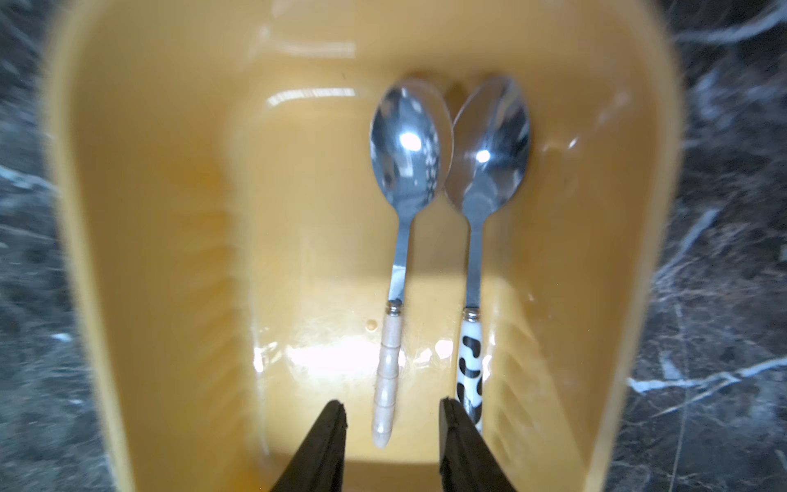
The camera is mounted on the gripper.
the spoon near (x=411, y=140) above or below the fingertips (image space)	above
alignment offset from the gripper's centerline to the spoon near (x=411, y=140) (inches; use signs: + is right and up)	0.3, 3.0
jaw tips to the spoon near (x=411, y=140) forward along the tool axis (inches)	2.0
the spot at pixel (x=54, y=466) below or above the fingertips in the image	below
